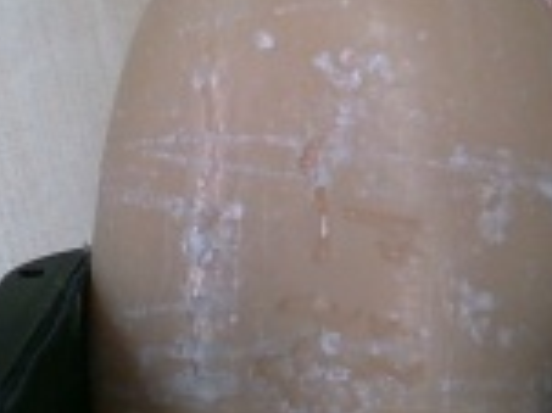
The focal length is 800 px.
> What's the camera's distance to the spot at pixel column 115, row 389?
0.081 m
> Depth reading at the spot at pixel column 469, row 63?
0.077 m
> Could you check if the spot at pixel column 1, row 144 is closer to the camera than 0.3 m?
yep
